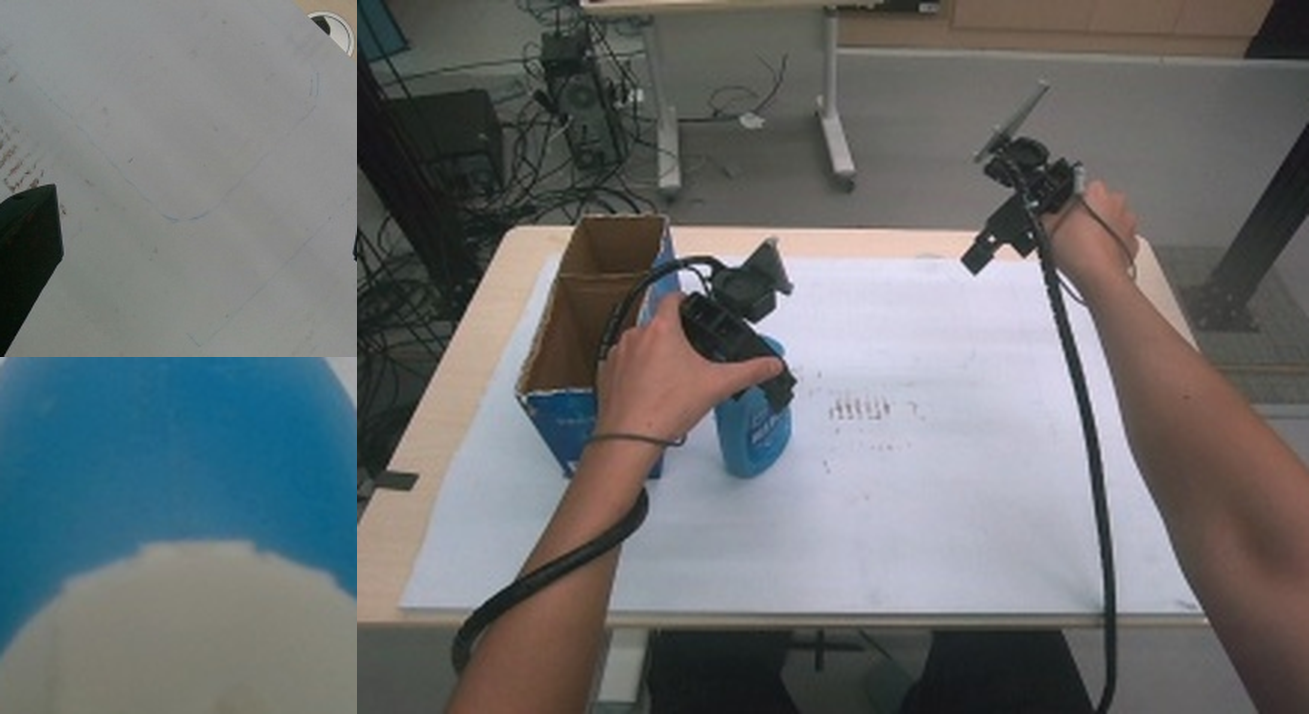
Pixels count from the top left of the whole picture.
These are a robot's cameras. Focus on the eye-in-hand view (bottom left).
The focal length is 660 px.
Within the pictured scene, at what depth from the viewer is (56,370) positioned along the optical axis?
0.070 metres

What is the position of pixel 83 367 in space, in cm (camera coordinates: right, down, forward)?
(-1.0, -1.7, 6.8)

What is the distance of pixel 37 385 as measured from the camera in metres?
0.070

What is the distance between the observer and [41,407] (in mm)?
66

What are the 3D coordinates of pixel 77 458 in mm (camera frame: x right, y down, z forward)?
(-9, -6, 57)

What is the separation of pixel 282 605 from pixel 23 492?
0.028 metres

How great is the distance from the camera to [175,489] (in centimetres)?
5.1

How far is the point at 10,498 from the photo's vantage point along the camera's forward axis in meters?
0.059

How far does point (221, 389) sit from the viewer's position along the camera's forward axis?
64 millimetres

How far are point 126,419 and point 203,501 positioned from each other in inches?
0.56

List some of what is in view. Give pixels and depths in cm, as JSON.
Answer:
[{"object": "blue bottle", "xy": [181, 529], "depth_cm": 4.7}]

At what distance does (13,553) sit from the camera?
0.174 ft

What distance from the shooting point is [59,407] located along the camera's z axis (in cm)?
6.4
